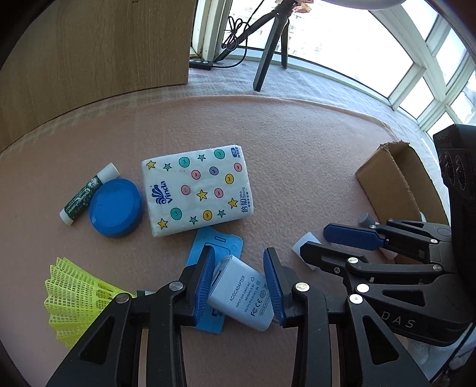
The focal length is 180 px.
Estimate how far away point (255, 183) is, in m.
0.173
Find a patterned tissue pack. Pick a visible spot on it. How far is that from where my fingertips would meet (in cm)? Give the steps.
Where the fingertips would meet: pixel (238, 251), depth ≈ 13.1 cm
Patterned tissue pack: pixel (196, 189), depth ≈ 11.9 cm
Ahead = object depth − fingertip depth = 11.9 − 13.1 = -1.2 cm
Right of the fingertips ≈ -2.8 cm
Down from the fingertips ≈ -4.4 cm
Distance = √(ahead² + right² + down²) = √((-1.2)² + (-2.8)² + (-4.4)²) = 5.4 cm
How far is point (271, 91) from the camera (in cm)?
27.3
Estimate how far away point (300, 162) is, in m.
0.200
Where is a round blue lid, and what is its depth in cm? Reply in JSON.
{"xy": [114, 207], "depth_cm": 12.0}
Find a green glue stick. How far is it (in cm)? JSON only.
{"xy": [88, 195], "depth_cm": 11.7}
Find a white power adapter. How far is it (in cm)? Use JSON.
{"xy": [242, 293], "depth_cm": 10.2}
